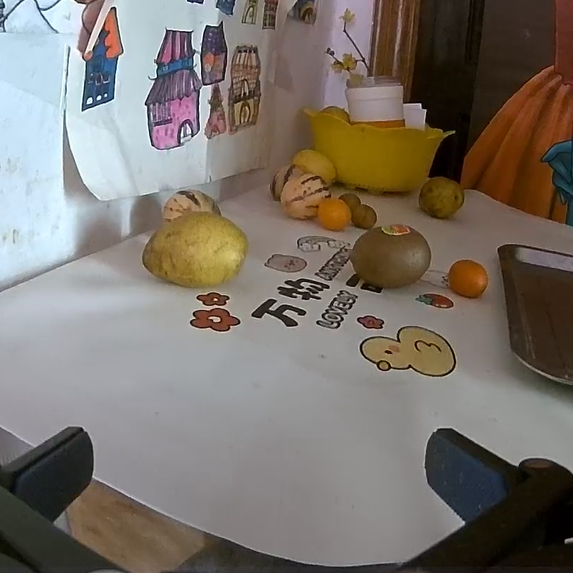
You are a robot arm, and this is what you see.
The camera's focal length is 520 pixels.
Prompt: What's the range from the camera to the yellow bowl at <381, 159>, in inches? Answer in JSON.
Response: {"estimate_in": 25.9}

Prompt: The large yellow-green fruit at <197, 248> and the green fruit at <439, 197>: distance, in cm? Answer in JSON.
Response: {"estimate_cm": 38.8}

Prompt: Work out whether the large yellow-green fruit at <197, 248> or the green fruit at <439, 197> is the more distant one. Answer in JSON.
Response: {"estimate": "green fruit"}

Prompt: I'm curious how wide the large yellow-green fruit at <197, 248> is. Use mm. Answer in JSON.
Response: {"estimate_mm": 64}

